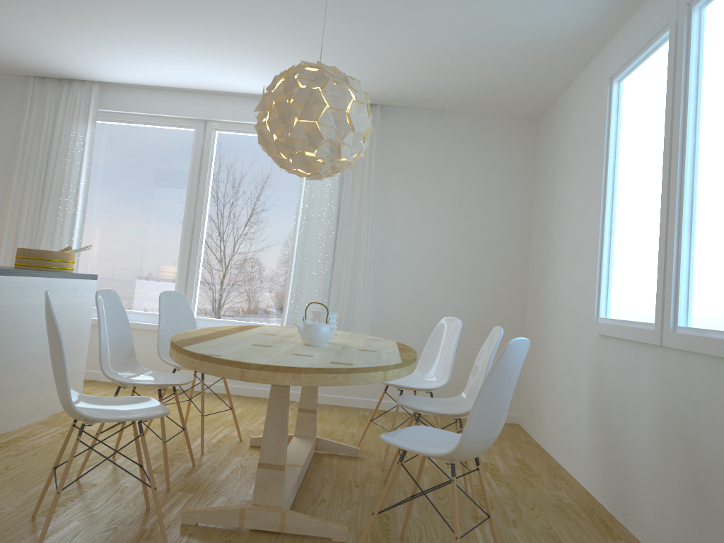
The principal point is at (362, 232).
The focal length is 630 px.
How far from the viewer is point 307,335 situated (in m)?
3.02

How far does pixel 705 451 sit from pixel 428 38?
113 inches

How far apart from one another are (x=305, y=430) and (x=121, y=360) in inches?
46.6

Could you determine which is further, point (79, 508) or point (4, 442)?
point (4, 442)

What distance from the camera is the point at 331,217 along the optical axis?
5.57 m

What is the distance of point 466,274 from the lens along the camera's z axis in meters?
5.57

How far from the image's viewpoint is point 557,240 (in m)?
4.71

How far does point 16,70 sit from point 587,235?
5091 millimetres

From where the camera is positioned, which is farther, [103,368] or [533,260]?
[533,260]

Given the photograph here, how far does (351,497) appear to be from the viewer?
10.1ft

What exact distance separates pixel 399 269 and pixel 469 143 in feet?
4.30

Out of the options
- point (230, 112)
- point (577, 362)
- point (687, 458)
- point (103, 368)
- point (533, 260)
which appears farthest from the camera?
point (230, 112)

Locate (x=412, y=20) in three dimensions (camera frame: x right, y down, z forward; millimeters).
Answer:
(312, -1309, 3866)

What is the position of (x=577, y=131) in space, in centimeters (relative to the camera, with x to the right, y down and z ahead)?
(153, -72, 445)

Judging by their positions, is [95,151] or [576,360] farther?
[95,151]

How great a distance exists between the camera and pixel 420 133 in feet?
18.7

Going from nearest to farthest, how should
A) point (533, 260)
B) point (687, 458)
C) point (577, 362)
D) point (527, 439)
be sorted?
point (687, 458), point (577, 362), point (527, 439), point (533, 260)

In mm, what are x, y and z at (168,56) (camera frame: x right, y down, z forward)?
(-1522, -1383, 4924)

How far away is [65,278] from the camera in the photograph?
13.7ft

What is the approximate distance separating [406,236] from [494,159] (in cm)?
107

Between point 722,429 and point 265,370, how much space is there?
1.66 metres

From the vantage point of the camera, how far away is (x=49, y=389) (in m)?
4.10

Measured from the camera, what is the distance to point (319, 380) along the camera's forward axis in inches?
88.4
